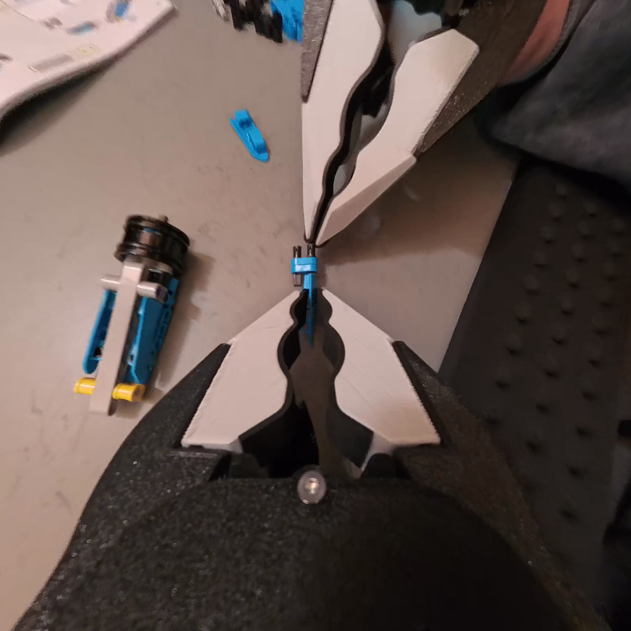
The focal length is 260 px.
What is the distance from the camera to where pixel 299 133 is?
0.645 feet

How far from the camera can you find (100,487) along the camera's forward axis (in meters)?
0.056

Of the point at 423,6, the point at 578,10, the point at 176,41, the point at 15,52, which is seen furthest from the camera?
the point at 176,41

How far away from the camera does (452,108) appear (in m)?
0.109

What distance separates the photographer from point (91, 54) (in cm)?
18.0

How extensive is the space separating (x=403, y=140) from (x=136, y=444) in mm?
146

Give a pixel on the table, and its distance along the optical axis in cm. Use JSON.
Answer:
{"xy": [102, 171], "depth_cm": 16.4}

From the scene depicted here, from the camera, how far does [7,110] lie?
0.152 metres

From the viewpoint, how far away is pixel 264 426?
67mm

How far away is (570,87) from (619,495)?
0.244 m

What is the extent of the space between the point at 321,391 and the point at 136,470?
0.100 meters

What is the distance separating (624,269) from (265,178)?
0.833ft

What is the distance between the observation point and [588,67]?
151 millimetres

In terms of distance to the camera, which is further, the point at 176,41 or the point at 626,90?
the point at 176,41

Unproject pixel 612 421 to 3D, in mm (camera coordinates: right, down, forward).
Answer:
(166, 59, 148)

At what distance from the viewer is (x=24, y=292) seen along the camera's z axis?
0.455ft

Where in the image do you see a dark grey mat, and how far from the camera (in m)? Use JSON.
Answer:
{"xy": [553, 307], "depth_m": 0.164}

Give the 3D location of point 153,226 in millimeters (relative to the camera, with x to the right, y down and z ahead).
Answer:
(-79, -43, 128)

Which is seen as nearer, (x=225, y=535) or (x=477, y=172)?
(x=225, y=535)
